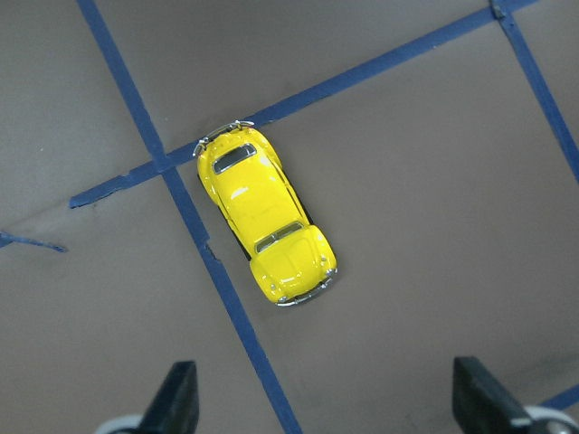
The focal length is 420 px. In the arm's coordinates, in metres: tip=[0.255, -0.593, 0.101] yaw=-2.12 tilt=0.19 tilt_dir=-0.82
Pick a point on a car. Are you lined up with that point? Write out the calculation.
Car: pixel (290, 255)
Going straight down, the gripper lands at: (302, 321)
Gap right in the picture ~ -0.007 m
Gap up in the picture ~ 0.042 m
Picture right, in the arm's axes = (cos(yaw), sin(yaw)) = (cos(-2.12), sin(-2.12)) = (-0.522, -0.853)
Picture up, in the arm's axes = (-sin(yaw), cos(yaw)) = (0.853, -0.522)
Move = gap right * picture right + gap up * picture up = -0.007 * (-0.522, -0.853) + 0.042 * (0.853, -0.522) = (0.039, -0.016) m
Goal = tip + move = (0.255, -0.593) + (0.039, -0.016) = (0.294, -0.609) m
Length of the move = sqrt(0.039**2 + (-0.016)**2) = 0.042 m
Lined up (within 0.02 m)? 0.042 >= 0.02, so no
